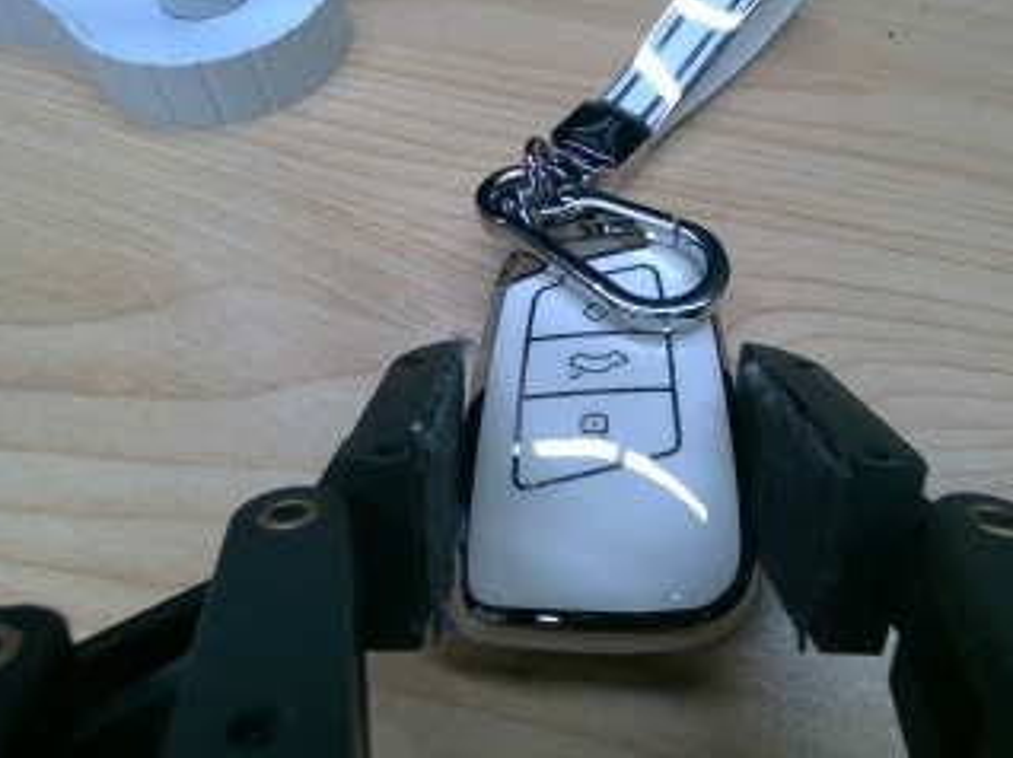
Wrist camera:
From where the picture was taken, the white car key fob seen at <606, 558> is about 3 in away.
